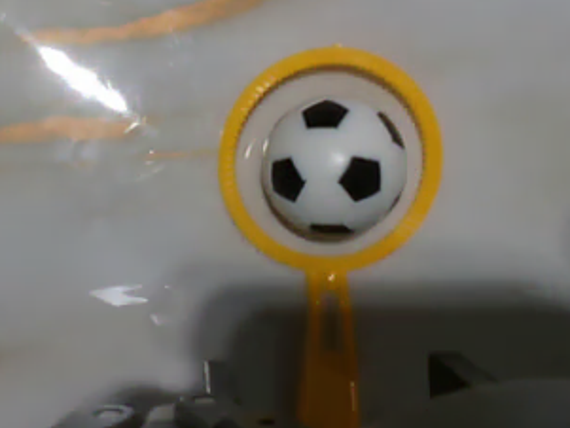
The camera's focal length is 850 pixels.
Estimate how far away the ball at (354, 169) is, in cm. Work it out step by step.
Physical size ≈ 3.3 cm
Endpoints: (264, 169), (406, 169)
Size in pixels = 406 − 264 = 142 px
Distance = focal length × physical size ÷ size in pixels = 850 × 3.3 ÷ 142 = 19.8 cm
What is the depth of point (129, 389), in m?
0.228
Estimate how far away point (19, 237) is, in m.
0.228
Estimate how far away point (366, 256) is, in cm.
23.1
